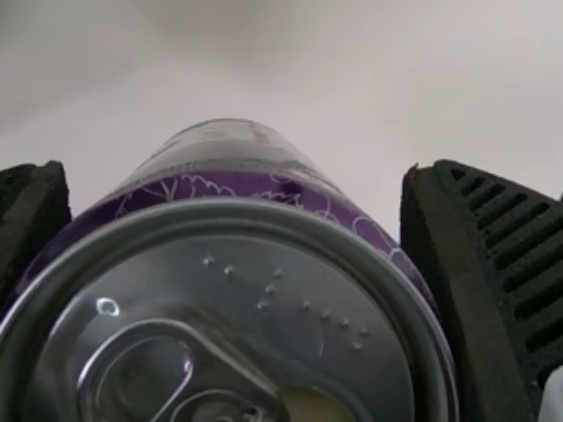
From the camera's point of view, is the spot at pixel (148, 371) or the spot at pixel (79, 4) farther away?
the spot at pixel (79, 4)
Calculate the distance from the spot at pixel (214, 103) to the spot at pixel (180, 223). (Unit: cm) No need to be exact.
27 cm
I want the one farther from the camera, the spot at pixel (214, 103) or the purple can @ (220, 395).
the spot at pixel (214, 103)
So is the spot at pixel (148, 119) further from the camera than 80 cm, would you say?
no
